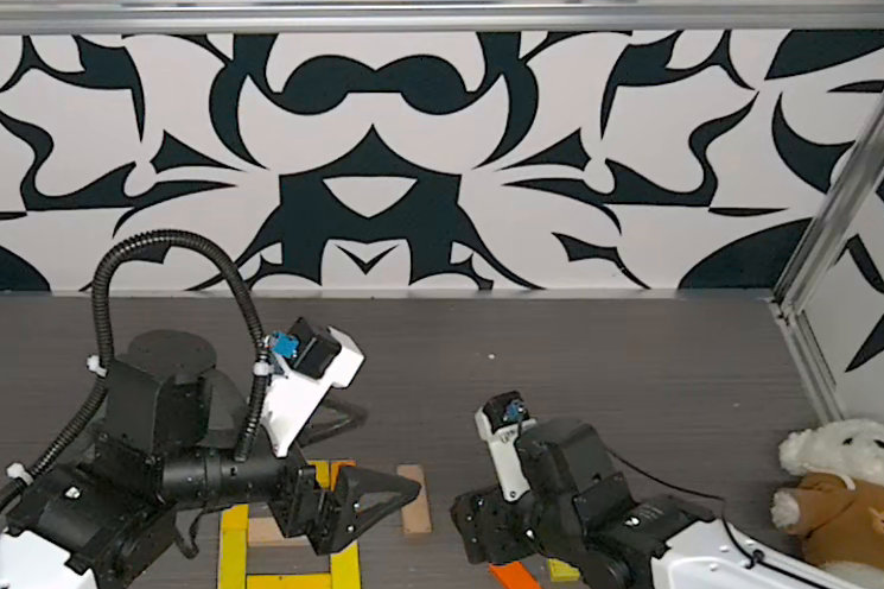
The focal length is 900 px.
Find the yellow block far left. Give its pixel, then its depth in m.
(231, 575), 0.961 m
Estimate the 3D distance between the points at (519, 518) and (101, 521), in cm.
39.4
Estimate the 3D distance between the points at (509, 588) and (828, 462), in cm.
38.0
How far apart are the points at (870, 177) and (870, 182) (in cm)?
0.6
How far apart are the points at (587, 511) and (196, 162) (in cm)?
67.5
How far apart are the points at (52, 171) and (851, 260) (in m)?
1.03
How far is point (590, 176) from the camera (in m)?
1.14
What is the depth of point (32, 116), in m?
1.05
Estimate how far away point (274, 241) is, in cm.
120.4
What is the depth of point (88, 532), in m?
0.53
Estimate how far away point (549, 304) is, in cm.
127.2
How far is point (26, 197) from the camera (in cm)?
114.6
